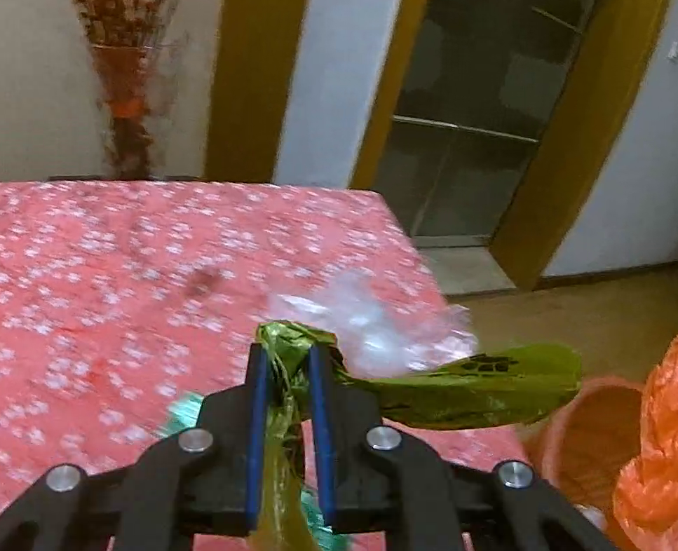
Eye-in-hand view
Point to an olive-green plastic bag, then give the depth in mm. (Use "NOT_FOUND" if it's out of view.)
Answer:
<474, 395>, 110 mm
